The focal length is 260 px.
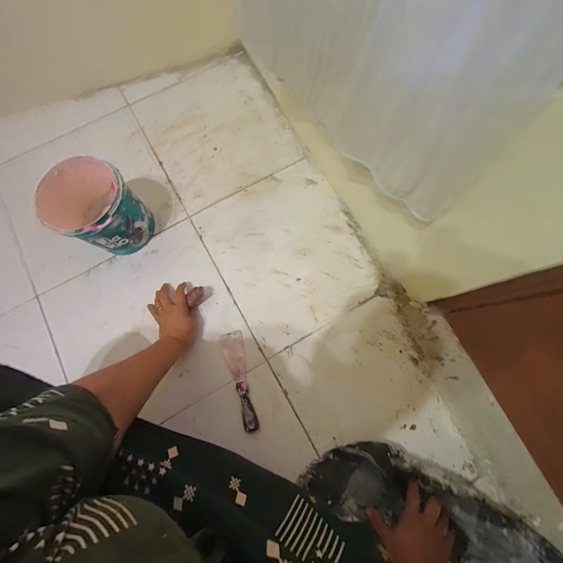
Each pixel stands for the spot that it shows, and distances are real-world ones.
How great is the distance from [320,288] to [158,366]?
0.354 m

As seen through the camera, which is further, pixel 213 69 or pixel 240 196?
pixel 213 69

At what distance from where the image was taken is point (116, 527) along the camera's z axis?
198mm

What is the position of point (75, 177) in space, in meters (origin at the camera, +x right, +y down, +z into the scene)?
(-0.417, -0.212, 0.529)

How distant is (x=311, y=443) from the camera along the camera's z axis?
1.699 feet

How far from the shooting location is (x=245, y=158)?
26.95 inches

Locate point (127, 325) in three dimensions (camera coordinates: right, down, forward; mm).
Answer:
(-347, 99, 587)

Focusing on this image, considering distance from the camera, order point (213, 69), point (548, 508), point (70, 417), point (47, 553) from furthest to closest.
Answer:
point (213, 69), point (548, 508), point (70, 417), point (47, 553)

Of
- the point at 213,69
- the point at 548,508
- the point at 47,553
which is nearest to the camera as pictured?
the point at 47,553

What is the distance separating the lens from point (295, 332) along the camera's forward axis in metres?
0.567

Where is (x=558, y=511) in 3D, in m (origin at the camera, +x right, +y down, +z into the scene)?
(0.482, 0.399, 0.454)

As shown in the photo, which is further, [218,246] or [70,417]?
[218,246]

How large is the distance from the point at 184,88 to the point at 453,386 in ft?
3.260

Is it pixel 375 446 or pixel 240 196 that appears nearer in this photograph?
pixel 375 446

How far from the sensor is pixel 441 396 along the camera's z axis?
526 millimetres

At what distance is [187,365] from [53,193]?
1.431 ft

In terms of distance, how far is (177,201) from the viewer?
0.655m

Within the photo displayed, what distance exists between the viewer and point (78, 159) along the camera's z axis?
0.514m

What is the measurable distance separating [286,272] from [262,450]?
1.205 feet

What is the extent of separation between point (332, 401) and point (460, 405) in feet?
0.820

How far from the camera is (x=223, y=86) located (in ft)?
2.410

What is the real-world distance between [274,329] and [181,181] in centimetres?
44.3

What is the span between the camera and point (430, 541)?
0.430 meters
